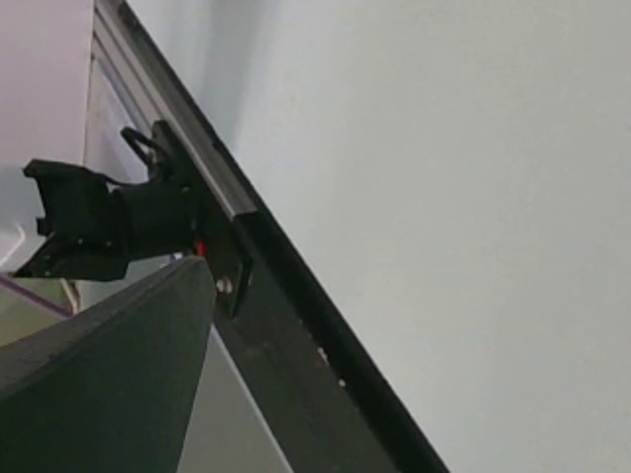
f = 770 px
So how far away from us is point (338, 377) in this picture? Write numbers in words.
Fifty-two centimetres.
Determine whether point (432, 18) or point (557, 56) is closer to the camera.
Point (557, 56).
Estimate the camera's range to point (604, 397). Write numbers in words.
Thirty-three centimetres.
